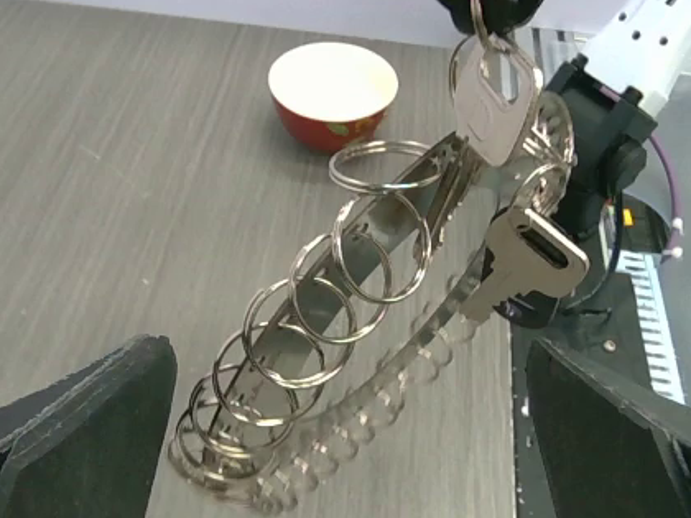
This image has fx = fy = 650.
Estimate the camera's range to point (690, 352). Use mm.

491

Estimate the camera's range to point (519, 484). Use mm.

422

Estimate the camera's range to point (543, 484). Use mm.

421

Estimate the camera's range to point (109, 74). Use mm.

673

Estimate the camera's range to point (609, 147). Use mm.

448

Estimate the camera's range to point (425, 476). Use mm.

423

